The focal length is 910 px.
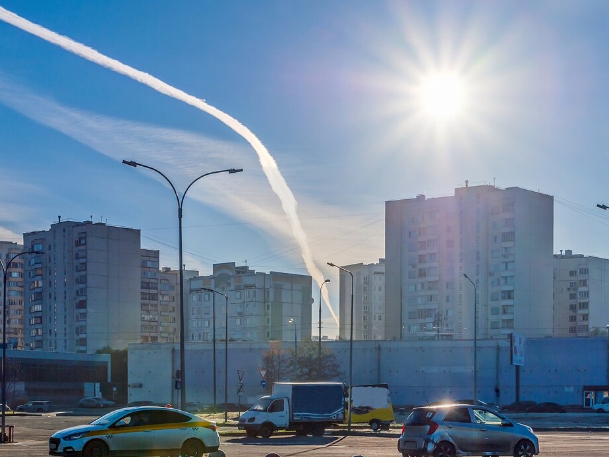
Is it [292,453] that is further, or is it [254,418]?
[254,418]

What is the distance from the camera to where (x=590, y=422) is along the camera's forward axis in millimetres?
64262

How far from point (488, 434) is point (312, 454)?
21.3 feet

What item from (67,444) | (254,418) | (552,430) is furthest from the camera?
(552,430)

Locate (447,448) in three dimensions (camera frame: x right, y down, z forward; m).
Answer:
(3.70, 5.69, 23.57)

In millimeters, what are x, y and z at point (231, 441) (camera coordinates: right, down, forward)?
(-3003, 8702, 37156)

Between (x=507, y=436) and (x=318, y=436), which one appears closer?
(x=507, y=436)

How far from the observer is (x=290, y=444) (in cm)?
3463

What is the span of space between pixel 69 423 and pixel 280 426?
22.5m

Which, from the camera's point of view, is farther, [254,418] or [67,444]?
[254,418]

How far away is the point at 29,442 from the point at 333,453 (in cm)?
1407

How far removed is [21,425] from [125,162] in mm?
25377

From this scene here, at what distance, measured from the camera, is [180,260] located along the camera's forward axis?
119ft

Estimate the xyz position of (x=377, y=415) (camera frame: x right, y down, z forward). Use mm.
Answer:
(4119, 10553, 51430)

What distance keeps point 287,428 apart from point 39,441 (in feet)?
35.9

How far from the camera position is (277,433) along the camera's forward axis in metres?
44.2

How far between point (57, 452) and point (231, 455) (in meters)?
6.72

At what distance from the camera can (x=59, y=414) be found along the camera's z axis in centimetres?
7944

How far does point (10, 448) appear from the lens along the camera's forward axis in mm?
32003

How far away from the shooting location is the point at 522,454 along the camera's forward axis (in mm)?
23994

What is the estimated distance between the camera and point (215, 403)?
75384mm

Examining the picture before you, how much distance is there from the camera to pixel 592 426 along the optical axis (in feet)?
180

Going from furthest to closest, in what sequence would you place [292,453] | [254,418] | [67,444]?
[254,418] > [292,453] > [67,444]
